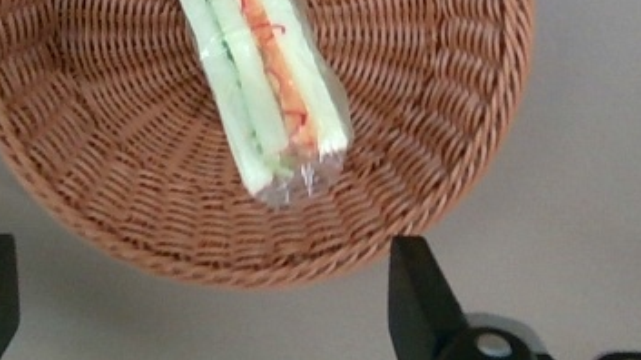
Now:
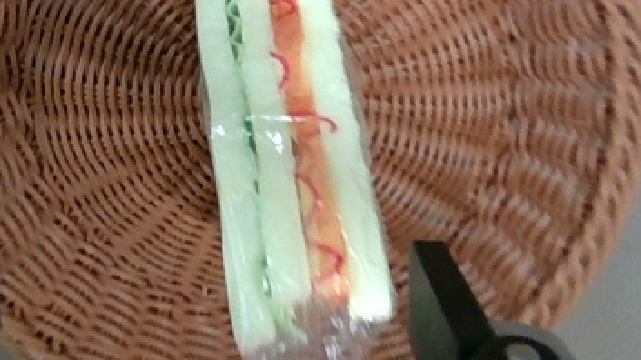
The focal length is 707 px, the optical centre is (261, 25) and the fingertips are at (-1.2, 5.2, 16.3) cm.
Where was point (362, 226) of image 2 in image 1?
[314, 91]
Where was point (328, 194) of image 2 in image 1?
[287, 76]
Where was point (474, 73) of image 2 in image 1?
out of view
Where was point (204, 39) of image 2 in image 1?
out of view
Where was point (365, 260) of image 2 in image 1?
[321, 113]
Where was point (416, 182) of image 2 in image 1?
[379, 60]
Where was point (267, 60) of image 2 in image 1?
out of view
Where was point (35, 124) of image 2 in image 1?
[82, 90]
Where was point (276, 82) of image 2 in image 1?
[238, 9]
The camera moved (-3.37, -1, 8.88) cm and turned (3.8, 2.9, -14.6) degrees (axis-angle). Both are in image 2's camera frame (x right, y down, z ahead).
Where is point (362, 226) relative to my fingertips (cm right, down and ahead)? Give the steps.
Same point in image 1: (314, 91)
Lens distortion: small
Corrected for the turn = (314, 91) rotated by (-3.8, -2.9, 14.6) degrees = (254, 145)
Parallax in x = 254 - 362 = -108 px
Pixels from centre = 254 - 261 = -7 px
Depth = (focal length × move right - pixels from centre × move ahead) / parallax = (707 × (-3.37) - (-7) × 8.88) / (-108) = (-2382.59 - (-62.16)) / (-108) = -2320.43 / (-108) = 21.5 cm
Right of the camera = (x - centre x) × depth / focal length = (362 - 261) × 21.5 / 707 = 3.1 cm
Down from the camera = (y - centre y) × depth / focal length = (226 - 25) × 21.5 / 707 = 6.1 cm
Offset = (right, down, depth) - fingertips = (3.1, 6.1, 21.5) - (-1.2, 5.2, 16.3) = (4.3, 0.9, 5.2) cm
Would the fingertips close on that exact spot? no
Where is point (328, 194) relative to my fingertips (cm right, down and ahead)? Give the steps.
Same point in image 1: (287, 76)
Lens distortion: small
Corrected for the turn = (287, 76) rotated by (-3.8, -2.9, 14.6) degrees = (232, 123)
Parallax in x = 232 - 328 = -96 px
Pixels from centre = 232 - 261 = -29 px
Depth = (focal length × move right - pixels from centre × move ahead) / parallax = (707 × (-3.37) - (-29) × 8.88) / (-96) = (-2382.59 - (-257.52)) / (-96) = -2125.07 / (-96) = 22.1 cm
Right of the camera = (x - centre x) × depth / focal length = (328 - 261) × 22.1 / 707 = 2.1 cm
Down from the camera = (y - centre y) × depth / focal length = (194 - 25) × 22.1 / 707 = 5.3 cm
Offset = (right, down, depth) - fingertips = (2.1, 5.3, 22.1) - (-1.2, 5.2, 16.3) = (3.3, 0.1, 5.8) cm
Would the fingertips close on that exact spot? no
